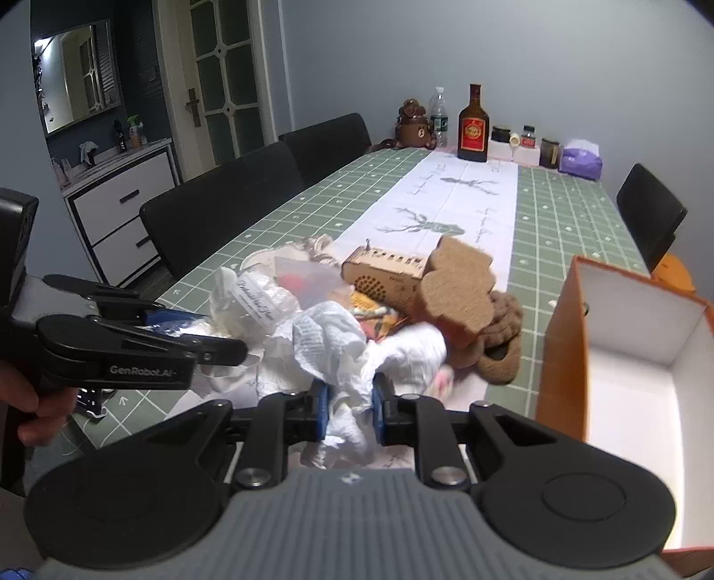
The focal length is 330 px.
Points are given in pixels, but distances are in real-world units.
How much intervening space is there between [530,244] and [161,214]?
2.179 ft

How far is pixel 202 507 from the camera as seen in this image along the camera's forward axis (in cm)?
4.4

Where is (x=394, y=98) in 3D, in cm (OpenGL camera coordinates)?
(15.6, 75.0, -108.0)

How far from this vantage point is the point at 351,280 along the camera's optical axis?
0.41 metres

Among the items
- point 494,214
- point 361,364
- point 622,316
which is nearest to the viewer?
point 361,364

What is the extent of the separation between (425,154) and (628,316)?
864 mm

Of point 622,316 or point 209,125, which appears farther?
point 209,125

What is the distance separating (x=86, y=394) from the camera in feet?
1.00

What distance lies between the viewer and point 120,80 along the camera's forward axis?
1.53 m

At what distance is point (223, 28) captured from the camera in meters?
1.21

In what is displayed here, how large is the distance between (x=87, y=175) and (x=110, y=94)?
77.9 centimetres

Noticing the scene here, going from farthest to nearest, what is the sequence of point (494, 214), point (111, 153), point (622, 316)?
point (111, 153)
point (494, 214)
point (622, 316)

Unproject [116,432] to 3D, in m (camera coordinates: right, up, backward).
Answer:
(-0.274, -0.155, -0.294)

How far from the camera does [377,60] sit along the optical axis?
100.8cm

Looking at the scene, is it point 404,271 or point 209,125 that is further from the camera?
point 209,125

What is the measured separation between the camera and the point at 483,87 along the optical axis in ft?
3.00

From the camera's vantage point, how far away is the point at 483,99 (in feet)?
3.09

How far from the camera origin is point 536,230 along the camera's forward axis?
0.58m

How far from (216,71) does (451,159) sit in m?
1.41

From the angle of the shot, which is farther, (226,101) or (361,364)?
(226,101)

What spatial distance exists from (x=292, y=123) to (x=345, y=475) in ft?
5.05

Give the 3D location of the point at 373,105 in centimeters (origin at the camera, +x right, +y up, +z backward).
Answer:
(8.0, 74.7, -113.1)

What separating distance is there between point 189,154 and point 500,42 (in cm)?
180.1
